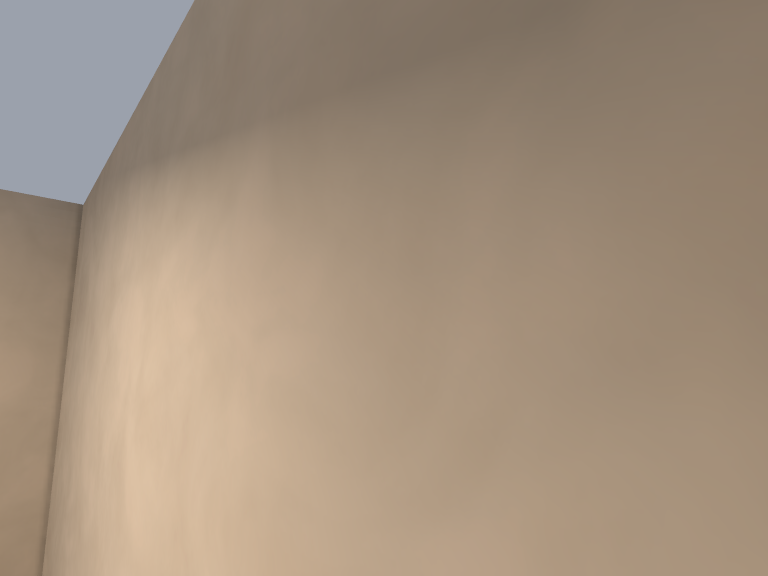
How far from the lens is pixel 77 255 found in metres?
2.595

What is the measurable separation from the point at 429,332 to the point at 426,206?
0.117 meters

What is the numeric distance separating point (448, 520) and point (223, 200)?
0.669 meters

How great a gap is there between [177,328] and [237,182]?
0.384 m

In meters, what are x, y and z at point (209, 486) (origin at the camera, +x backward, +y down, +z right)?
(-0.690, 0.335, -0.295)

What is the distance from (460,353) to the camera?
336 mm

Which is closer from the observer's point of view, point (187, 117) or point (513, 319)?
point (513, 319)

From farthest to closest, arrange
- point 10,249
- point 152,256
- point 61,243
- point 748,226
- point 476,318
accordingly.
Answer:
point 61,243
point 10,249
point 152,256
point 476,318
point 748,226

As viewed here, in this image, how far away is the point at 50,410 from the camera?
95.70 inches

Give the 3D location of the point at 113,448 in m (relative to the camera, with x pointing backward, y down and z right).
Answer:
(-1.270, 0.499, -0.841)

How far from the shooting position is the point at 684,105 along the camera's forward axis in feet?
0.775

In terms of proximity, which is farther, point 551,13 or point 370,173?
point 370,173

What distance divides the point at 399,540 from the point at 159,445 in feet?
2.532

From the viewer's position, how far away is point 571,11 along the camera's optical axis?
0.293 metres

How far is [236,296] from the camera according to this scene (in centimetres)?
68.4

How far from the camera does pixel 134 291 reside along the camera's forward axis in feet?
4.157

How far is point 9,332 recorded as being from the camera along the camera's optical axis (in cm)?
234.5

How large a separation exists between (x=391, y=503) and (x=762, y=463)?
10.84 inches

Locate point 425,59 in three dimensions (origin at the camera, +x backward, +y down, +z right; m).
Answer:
(-0.401, -0.224, 0.041)

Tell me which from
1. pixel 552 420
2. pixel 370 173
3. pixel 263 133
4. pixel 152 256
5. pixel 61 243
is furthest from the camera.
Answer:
pixel 61 243

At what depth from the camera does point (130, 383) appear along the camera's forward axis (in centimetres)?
118.7

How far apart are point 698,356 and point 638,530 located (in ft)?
0.344
